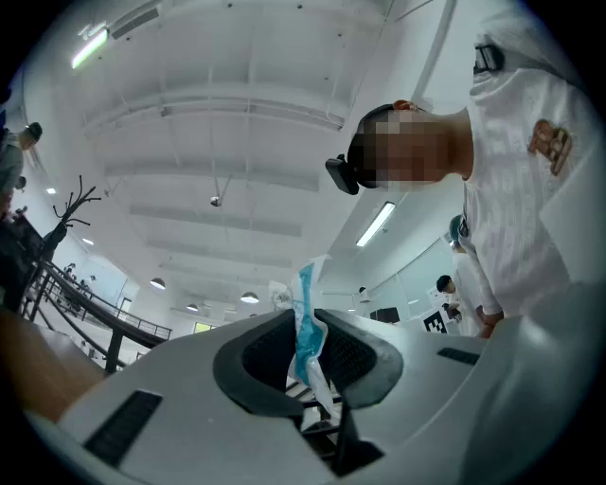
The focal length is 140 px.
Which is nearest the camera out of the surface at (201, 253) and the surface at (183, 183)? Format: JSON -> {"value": "surface at (183, 183)"}
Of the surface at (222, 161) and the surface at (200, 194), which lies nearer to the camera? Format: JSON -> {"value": "surface at (222, 161)"}
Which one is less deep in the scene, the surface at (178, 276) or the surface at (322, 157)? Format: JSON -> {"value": "surface at (322, 157)"}
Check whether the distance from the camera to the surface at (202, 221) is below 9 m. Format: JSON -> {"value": true}
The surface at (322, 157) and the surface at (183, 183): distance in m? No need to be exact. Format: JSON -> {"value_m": 3.4}
